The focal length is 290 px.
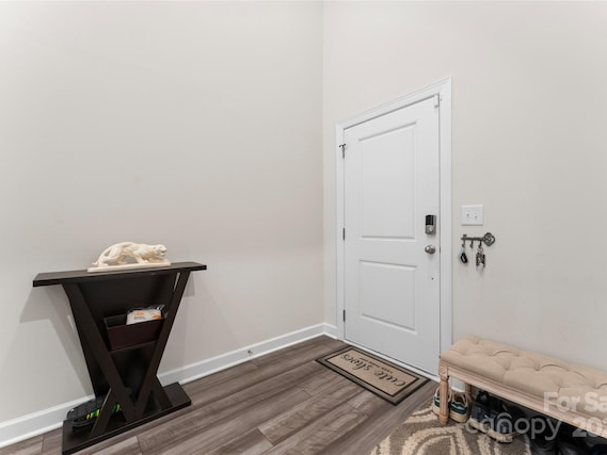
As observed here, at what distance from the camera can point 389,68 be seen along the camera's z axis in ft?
7.59

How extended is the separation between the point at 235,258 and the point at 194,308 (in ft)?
1.55

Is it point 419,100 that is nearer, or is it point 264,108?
point 419,100

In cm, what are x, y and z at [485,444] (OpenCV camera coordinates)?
(92, 110, 141)

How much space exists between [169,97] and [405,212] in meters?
1.92

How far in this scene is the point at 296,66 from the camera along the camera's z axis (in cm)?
272

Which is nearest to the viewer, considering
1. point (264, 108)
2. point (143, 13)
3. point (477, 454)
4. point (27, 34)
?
point (477, 454)

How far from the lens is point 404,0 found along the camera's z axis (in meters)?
2.20

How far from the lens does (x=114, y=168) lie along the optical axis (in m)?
1.84

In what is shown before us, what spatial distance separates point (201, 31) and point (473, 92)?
198 centimetres

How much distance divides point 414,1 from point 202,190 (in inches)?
84.1

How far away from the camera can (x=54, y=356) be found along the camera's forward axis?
5.48 feet

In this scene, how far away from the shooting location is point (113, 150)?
6.04 ft

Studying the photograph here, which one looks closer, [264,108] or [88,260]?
[88,260]

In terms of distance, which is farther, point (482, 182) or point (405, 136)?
point (405, 136)

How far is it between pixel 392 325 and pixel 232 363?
1.33 metres

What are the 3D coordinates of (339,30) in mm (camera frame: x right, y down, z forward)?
(354, -1900, 2760)

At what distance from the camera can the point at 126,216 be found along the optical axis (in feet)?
6.17

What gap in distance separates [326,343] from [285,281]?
72 cm

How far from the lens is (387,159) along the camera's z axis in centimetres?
234

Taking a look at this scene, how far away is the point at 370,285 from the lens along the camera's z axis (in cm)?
251

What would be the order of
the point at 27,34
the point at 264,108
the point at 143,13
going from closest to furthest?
the point at 27,34, the point at 143,13, the point at 264,108

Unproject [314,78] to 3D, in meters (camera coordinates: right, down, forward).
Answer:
(0.11, -1.49, 2.87)
